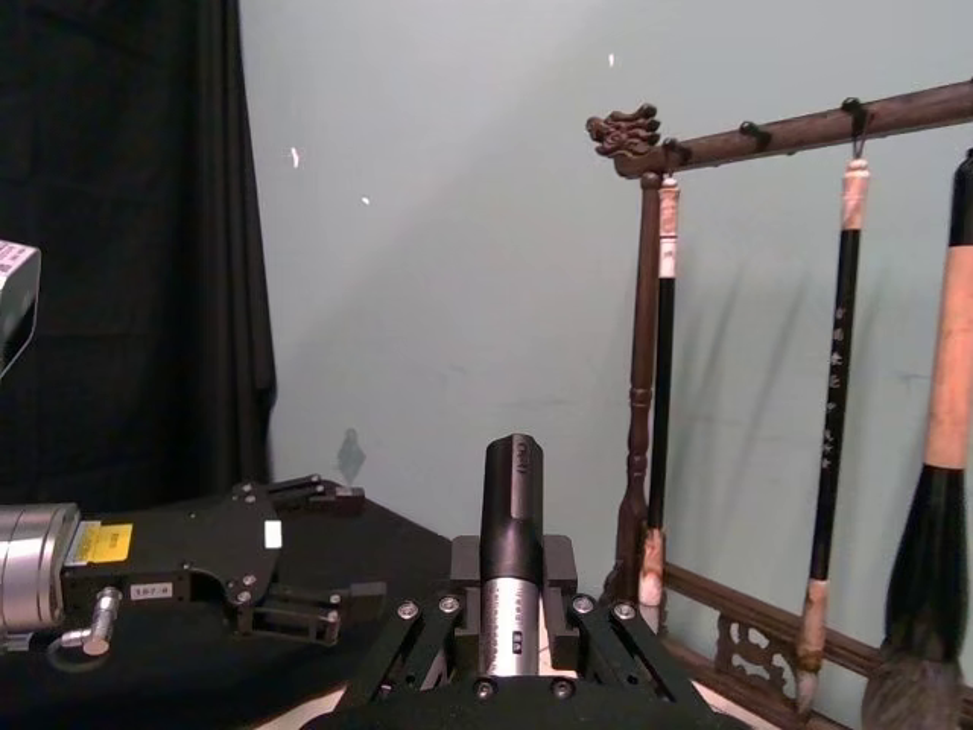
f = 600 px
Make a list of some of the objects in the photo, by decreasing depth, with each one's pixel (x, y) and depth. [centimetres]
- black curtain: [146, 377]; 87.7 cm
- calligraphy brush: [651, 575]; 33.4 cm
- calligraphy brush: [812, 633]; 27.3 cm
- calligraphy brush: [915, 682]; 22.8 cm

